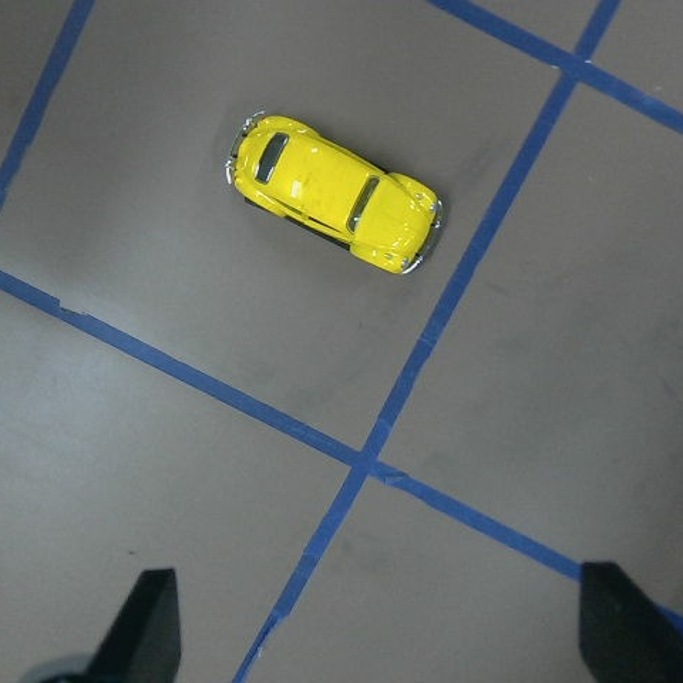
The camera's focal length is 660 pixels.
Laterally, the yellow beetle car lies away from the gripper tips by 32 millimetres left.
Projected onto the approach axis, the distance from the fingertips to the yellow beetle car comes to 177 millimetres.
